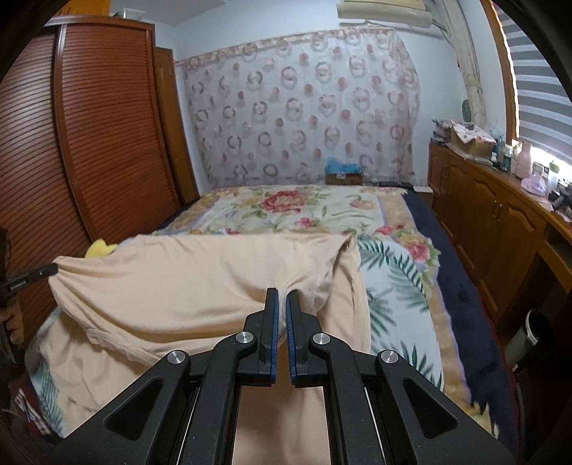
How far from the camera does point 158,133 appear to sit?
1130 mm

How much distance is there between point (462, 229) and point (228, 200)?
1654 millimetres

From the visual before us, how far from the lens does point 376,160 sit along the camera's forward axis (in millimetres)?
1807

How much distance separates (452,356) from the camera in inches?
13.59

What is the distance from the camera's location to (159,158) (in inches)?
46.60

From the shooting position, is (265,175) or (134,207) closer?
(134,207)

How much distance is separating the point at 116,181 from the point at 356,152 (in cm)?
187.6

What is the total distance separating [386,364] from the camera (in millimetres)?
58

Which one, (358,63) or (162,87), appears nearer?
(162,87)

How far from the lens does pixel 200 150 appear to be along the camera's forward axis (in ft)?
7.064

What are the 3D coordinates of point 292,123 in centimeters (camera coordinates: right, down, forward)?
(11.4, -105.0, 183.8)

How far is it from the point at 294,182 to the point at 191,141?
120.8cm

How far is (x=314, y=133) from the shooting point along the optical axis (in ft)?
6.074

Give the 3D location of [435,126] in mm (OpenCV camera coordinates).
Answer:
(1388, -987, 1412)

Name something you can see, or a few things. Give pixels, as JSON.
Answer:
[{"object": "wooden cabinet", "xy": [493, 215]}, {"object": "garment", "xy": [200, 275]}, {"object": "bin", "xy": [526, 336]}, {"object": "brown louvred wardrobe", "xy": [89, 143]}]

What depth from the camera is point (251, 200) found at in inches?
52.74

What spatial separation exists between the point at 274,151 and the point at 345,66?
1084 mm

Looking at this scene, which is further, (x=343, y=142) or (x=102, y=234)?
(x=343, y=142)
